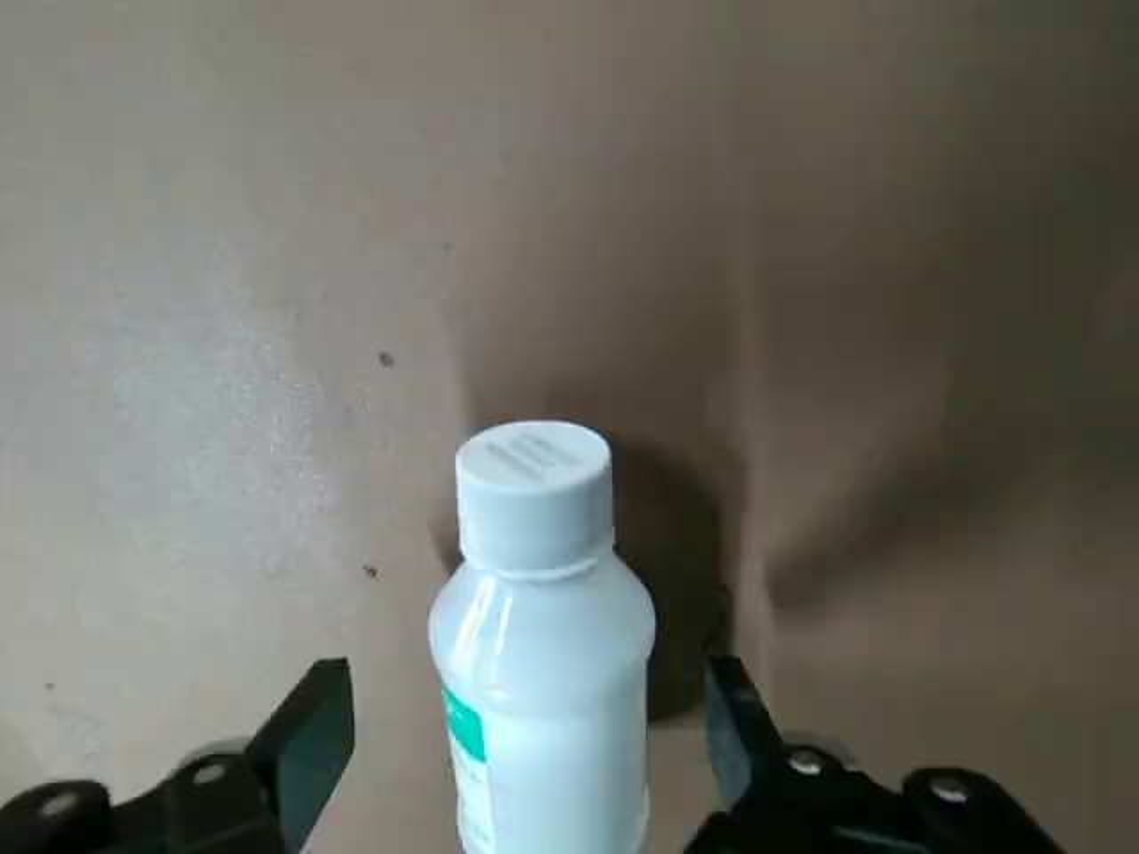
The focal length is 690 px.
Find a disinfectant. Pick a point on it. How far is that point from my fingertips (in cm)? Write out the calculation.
Where the fingertips would meet: pixel (534, 671), depth ≈ 15.6 cm
Disinfectant: pixel (538, 659), depth ≈ 12.3 cm
Ahead = object depth − fingertip depth = 12.3 − 15.6 = -3.3 cm
Right of the fingertips ≈ 0.3 cm
Down from the fingertips ≈ -1.4 cm
Straight-line distance = √(ahead² + right² + down²) = √((-3.3)² + 0.3² + (-1.4)²) = 3.6 cm
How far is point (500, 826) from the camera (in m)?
0.139
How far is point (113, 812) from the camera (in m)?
0.099
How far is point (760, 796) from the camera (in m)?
0.092
